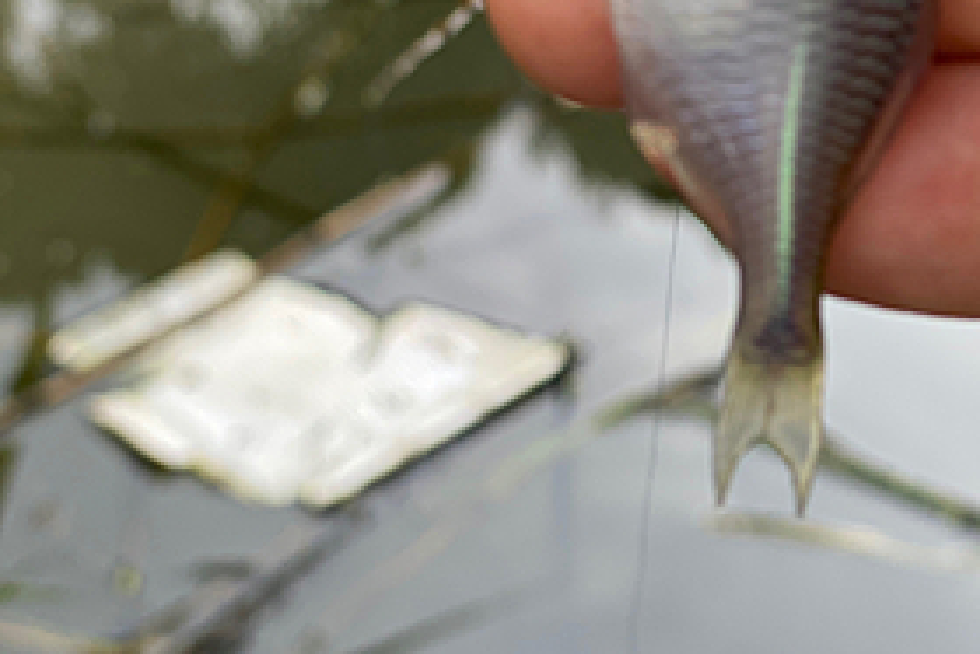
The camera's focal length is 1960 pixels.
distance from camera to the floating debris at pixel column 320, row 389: 53 centimeters
